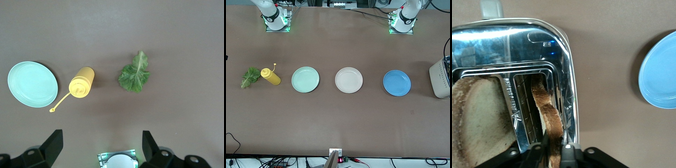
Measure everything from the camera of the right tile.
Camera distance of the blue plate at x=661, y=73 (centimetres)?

33.2 cm.

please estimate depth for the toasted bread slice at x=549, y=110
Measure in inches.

5.6 in.

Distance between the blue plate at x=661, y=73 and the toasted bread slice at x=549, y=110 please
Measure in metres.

0.323 m.

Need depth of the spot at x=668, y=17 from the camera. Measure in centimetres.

29.2 cm.

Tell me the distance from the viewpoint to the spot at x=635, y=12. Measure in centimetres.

28.9 cm.

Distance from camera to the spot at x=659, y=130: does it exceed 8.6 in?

Yes.

